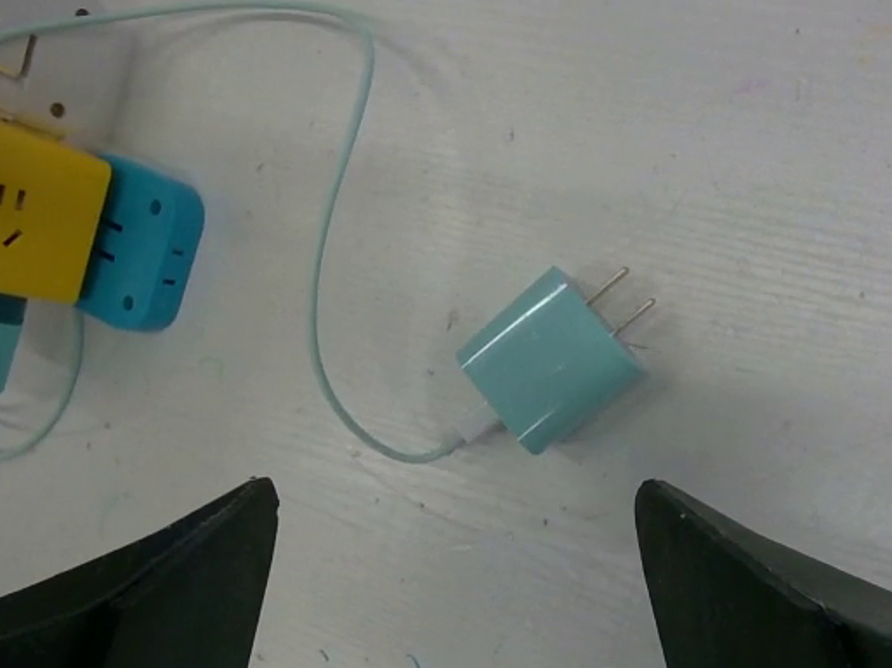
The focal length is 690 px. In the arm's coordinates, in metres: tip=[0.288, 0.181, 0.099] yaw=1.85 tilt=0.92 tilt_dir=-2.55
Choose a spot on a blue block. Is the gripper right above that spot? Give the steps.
Blue block: pixel (153, 221)
Where the gripper would land: (553, 464)
Gap right in the image ≈ -0.153 m
Gap up in the image ≈ 0.092 m
Image right, in the arm's axes = (cos(yaw), sin(yaw)) = (cos(1.85), sin(1.85)) = (-0.276, 0.961)
Image up, in the arm's axes = (-sin(yaw), cos(yaw)) = (-0.961, -0.276)
Move = gap right * image right + gap up * image up = -0.153 * (-0.276, 0.961) + 0.092 * (-0.961, -0.276) = (-0.046, -0.172) m
Goal = tip + move = (0.288, 0.181) + (-0.046, -0.172) = (0.242, 0.009) m
Distance to move = sqrt((-0.046)^2 + (-0.172)^2) = 0.178 m
Lined up (within 0.02 m)? 0.178 >= 0.02, so no
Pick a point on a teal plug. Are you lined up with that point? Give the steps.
Teal plug: pixel (545, 361)
Where the gripper would land: (553, 464)
Gap right in the image ≈ 0.004 m
Gap up in the image ≈ 0.033 m
Image right, in the arm's axes = (cos(yaw), sin(yaw)) = (cos(1.85), sin(1.85)) = (-0.276, 0.961)
Image up, in the arm's axes = (-sin(yaw), cos(yaw)) = (-0.961, -0.276)
Move = gap right * image right + gap up * image up = 0.004 * (-0.276, 0.961) + 0.033 * (-0.961, -0.276) = (-0.033, -0.005) m
Goal = tip + move = (0.288, 0.181) + (-0.033, -0.005) = (0.255, 0.176) m
Distance to move = sqrt((-0.033)^2 + (-0.005)^2) = 0.033 m
Lined up (within 0.02 m)? 0.033 >= 0.02, so no
